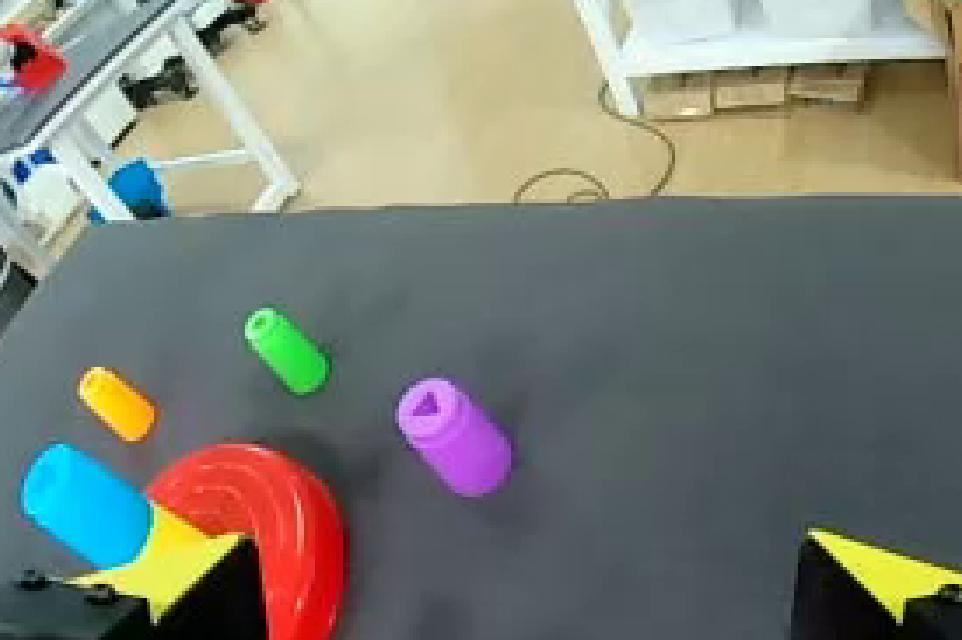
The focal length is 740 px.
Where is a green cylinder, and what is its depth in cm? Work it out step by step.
Location: (295, 361)
Edge pixels: (252, 317), (319, 384)
Size in the image = √((319 − 252)² + (384 − 317)²) = 95 px
Physical size ≈ 5.7 cm
Distance = focal length × physical size ÷ size in the image = 740 × 5.7 ÷ 95 = 44.4 cm
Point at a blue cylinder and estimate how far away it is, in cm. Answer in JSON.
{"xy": [78, 501], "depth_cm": 27.5}
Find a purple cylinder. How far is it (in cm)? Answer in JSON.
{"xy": [442, 417], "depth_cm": 31.4}
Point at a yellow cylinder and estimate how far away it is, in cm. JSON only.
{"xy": [110, 396], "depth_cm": 45.3}
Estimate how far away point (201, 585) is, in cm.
8.5
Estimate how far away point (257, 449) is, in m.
0.382
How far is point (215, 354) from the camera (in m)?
0.503
